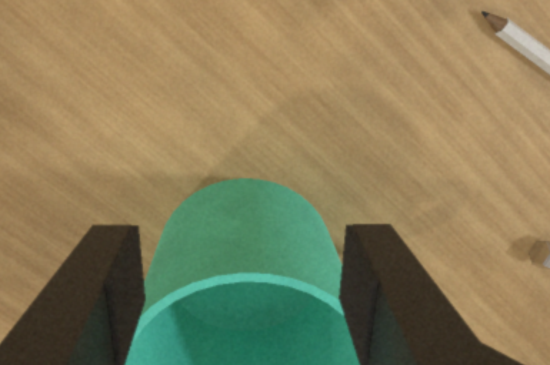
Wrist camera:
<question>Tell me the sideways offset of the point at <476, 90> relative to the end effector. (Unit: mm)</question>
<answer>It comes to 104 millimeters right.</answer>
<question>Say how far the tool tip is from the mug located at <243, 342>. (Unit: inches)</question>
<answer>Roughly 5.4 inches.</answer>
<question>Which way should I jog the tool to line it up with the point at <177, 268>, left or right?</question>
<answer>Going by the photo, left.</answer>
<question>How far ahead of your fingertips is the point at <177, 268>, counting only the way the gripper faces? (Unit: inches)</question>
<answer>Approximately 1.5 inches.</answer>
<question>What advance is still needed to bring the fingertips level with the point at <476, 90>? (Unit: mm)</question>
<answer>The point at <476, 90> is 105 millimeters ahead.</answer>
